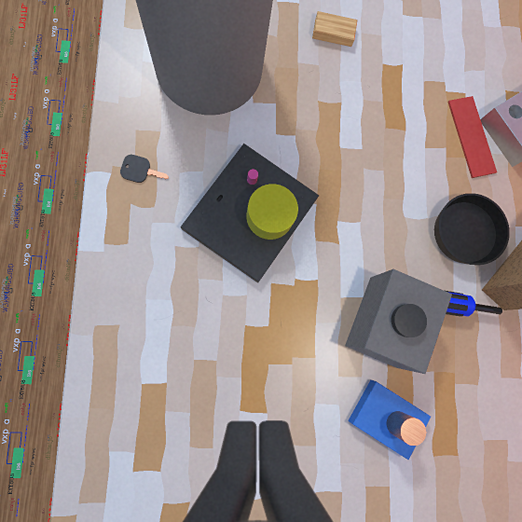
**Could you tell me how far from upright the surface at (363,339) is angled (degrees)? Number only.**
1

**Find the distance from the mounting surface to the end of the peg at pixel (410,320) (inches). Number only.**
0.3

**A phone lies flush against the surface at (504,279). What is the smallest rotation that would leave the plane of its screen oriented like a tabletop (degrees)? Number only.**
90

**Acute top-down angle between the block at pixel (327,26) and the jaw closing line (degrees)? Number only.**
10

